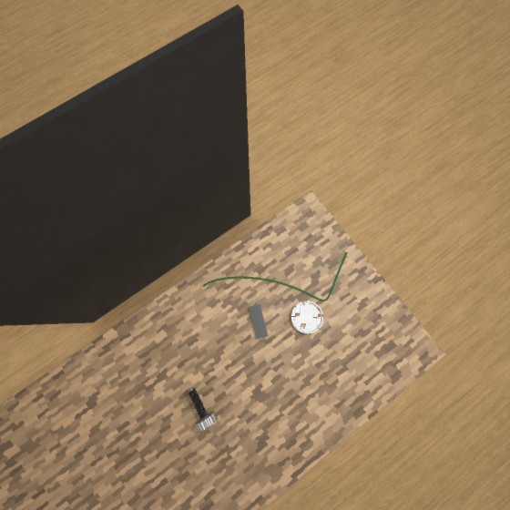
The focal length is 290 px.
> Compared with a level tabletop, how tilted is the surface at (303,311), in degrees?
0 deg
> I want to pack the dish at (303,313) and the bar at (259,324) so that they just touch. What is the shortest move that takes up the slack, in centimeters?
6.4 cm
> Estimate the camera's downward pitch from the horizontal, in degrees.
78 deg
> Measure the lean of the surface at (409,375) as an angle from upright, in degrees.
90 deg
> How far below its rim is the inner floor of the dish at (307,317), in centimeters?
1.3 cm
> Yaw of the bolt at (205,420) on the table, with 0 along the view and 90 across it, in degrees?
29 deg
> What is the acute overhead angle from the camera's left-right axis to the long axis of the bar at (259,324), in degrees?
76 deg
